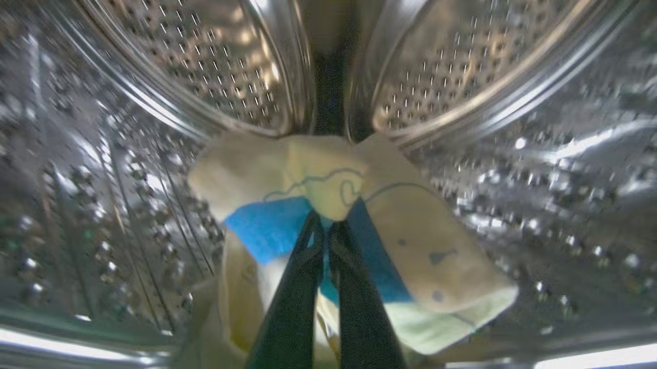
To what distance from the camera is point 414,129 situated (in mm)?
252
